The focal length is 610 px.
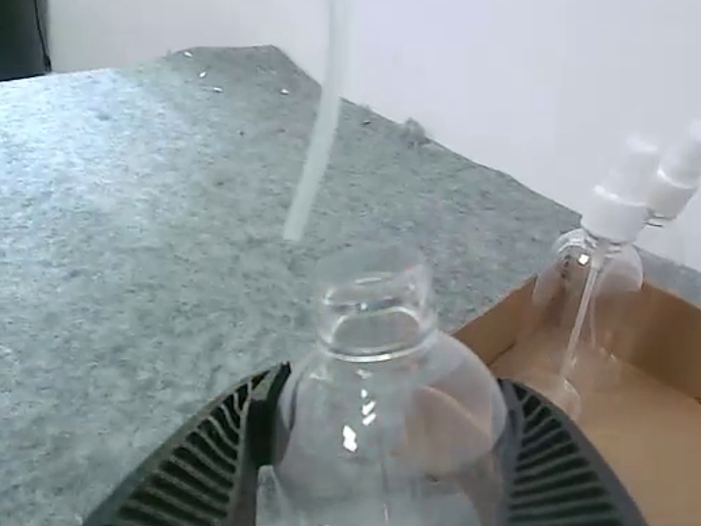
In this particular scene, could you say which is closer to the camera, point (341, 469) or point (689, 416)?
point (341, 469)

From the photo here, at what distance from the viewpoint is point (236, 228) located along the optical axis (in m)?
0.428

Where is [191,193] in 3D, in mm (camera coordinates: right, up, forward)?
(-118, 52, 462)

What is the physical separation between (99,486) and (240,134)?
0.368 meters

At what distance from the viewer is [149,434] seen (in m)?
0.277

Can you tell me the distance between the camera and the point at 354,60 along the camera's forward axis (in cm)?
65.0

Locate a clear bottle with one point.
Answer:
(385, 400)

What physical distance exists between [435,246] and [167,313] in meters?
0.193

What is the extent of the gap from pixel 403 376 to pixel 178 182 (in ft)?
1.308

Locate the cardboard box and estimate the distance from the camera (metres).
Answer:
(698, 412), 0.324 metres

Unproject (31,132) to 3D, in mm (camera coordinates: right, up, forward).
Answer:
(-262, 108, 516)

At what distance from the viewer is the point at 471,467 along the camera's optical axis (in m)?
0.103

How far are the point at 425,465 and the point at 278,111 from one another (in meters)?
0.551

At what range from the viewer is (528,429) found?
105 millimetres

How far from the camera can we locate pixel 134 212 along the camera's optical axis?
429 millimetres

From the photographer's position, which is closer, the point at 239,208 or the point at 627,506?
the point at 627,506

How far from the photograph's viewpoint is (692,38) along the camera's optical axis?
0.414 meters

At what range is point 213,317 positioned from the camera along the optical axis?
346 mm
